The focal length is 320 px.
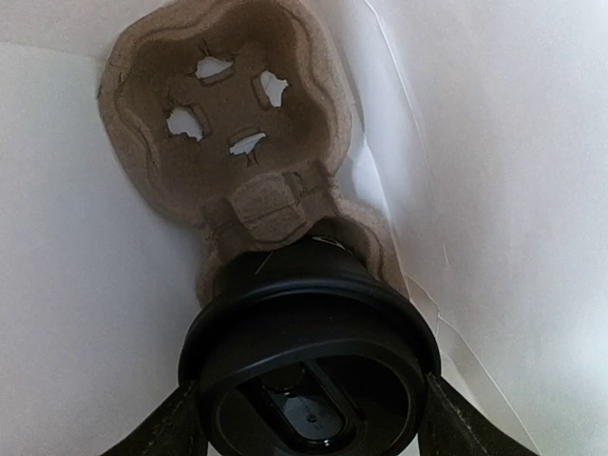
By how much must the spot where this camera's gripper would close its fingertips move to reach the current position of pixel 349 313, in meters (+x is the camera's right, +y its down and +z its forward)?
(0.008, -0.033, -0.015)

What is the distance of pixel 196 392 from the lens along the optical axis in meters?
0.078

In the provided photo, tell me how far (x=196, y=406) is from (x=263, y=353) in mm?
29

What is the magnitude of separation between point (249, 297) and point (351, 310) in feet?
0.087

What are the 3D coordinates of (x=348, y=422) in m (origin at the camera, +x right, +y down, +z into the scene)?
(0.011, 0.056, 0.080)

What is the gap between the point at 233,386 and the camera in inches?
2.69

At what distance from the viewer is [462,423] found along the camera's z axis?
0.061 meters

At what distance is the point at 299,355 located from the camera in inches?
2.66

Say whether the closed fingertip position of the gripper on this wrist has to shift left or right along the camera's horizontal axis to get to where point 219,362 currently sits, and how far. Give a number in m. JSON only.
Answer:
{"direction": "left", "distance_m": 0.024}

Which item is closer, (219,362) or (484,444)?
(484,444)

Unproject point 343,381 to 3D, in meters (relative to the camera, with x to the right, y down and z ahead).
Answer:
(0.009, 0.042, 0.079)

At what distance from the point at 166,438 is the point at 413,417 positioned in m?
0.067

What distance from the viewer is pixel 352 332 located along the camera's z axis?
7.1 cm

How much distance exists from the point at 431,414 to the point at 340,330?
38mm

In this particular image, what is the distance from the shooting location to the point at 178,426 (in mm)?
65

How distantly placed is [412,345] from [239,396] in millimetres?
50

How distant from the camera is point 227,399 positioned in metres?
0.073

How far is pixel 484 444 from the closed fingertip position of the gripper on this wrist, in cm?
5.5

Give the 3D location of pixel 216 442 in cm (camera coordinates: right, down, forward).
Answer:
(-2.7, 6.4, 7.8)

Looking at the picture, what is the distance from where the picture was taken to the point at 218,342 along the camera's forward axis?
0.265 ft

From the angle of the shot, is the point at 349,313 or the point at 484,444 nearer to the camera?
the point at 484,444

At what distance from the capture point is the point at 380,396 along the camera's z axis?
0.255 ft

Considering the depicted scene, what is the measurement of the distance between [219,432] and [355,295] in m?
0.055
